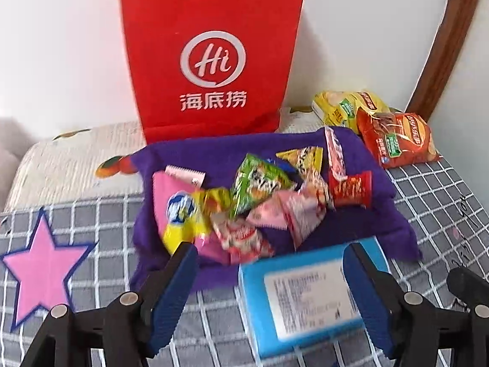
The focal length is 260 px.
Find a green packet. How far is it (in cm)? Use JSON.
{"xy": [259, 178], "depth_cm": 30.6}
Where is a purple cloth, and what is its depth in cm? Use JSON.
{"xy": [217, 157], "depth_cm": 37.6}
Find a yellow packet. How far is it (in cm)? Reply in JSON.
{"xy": [334, 107], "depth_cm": 47.0}
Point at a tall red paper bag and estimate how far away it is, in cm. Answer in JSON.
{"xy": [210, 39], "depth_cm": 27.9}
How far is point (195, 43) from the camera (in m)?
0.278
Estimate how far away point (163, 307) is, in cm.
7.3
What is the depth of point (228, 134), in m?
0.408
